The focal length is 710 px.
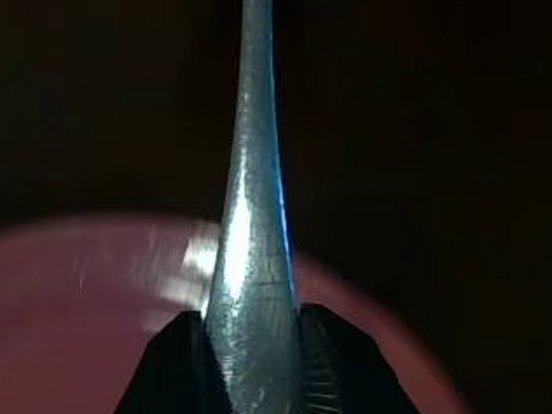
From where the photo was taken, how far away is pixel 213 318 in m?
0.099

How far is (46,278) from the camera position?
0.232 m

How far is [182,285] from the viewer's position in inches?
9.18

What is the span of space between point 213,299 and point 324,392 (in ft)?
0.077

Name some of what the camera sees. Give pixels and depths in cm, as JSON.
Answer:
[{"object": "spoon", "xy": [252, 269], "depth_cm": 10.4}]

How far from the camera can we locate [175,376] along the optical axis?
8.3 cm

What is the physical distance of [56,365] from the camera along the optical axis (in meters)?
0.217

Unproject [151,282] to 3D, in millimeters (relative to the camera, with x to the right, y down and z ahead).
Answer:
(-42, 25, 234)

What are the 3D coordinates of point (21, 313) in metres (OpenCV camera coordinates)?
(-0.084, 0.035, 0.225)

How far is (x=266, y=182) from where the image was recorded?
114 mm

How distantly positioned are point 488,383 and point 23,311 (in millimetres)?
154

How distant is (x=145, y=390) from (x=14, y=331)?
158 millimetres

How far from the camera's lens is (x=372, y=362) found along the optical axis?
0.302 ft

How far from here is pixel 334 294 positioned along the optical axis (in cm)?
22.1
